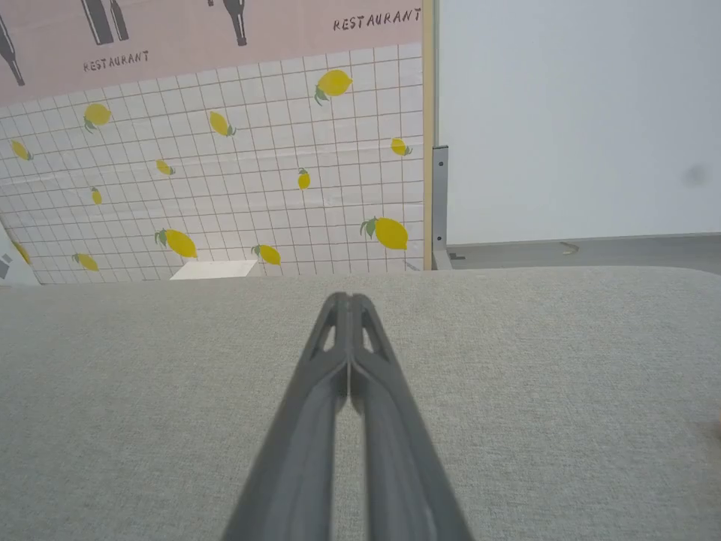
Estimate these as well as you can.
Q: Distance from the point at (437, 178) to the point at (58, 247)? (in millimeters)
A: 1183 millimeters
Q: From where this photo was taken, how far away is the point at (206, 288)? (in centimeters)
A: 46.1 centimeters
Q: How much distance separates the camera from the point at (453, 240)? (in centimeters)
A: 117.1 centimeters
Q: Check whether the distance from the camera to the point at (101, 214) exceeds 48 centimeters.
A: yes
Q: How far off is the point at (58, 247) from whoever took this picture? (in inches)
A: 43.0 inches
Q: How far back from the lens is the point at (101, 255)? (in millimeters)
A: 1093 millimeters
